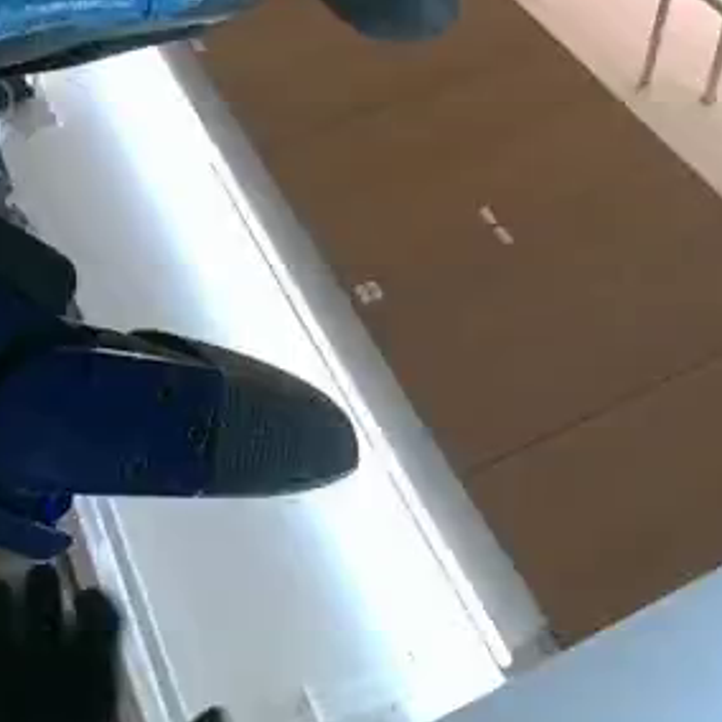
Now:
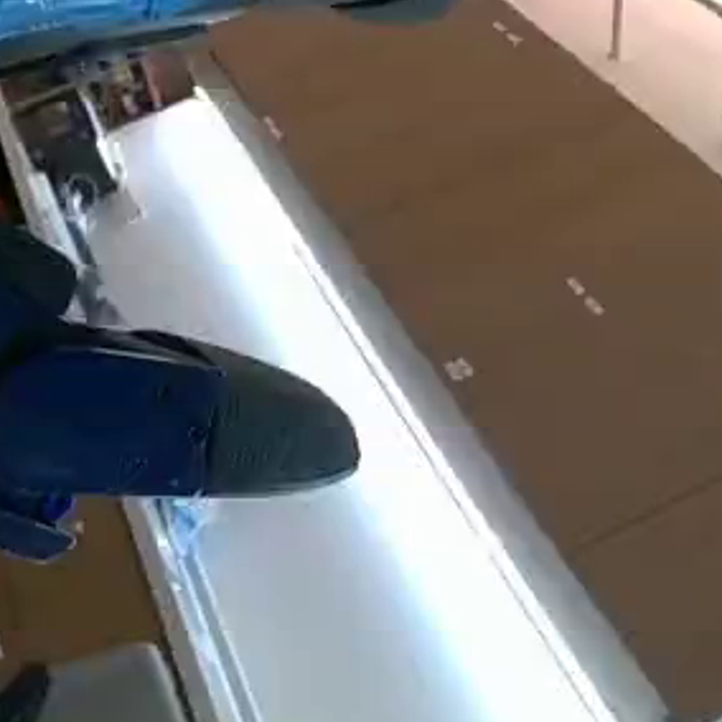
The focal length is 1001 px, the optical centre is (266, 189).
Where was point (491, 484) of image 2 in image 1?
[393, 404]
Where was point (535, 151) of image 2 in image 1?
[456, 79]
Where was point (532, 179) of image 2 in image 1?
[452, 107]
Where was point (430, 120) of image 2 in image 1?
[355, 43]
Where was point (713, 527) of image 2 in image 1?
[601, 452]
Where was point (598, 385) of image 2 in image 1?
[503, 312]
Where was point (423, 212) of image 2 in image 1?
[342, 134]
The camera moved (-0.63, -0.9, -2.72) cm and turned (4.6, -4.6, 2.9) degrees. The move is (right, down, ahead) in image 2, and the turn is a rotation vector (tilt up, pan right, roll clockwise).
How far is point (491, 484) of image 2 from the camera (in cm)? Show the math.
Same point in image 1: (393, 404)
Lens distortion: small
Without the rotation = (393, 404) rotated by (-4.6, 4.6, -2.9) degrees = (492, 484)
Shift in x = 492 - 491 = 1 px, too small to triangulate
Estimated depth ≈ 195.6 cm
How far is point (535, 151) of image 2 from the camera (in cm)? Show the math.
Same point in image 1: (456, 79)
Lens distortion: small
Without the rotation = (456, 79) rotated by (-4.6, 4.6, -2.9) degrees = (535, 147)
Shift in y = 147 - 151 = -4 px, too small to triangulate
Estimated depth ≈ 249.2 cm
